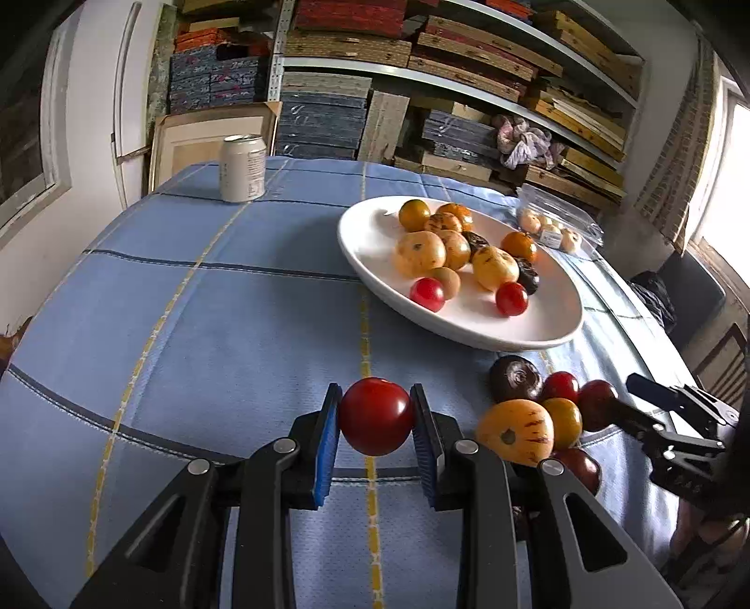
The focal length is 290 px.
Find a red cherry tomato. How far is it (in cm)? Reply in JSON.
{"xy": [376, 415], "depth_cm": 10.4}
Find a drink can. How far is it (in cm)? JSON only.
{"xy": [243, 153], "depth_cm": 28.5}
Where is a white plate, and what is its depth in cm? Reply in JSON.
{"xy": [371, 231], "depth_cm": 29.5}
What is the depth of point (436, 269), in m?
0.226
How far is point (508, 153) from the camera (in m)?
1.059
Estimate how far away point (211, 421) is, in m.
0.136
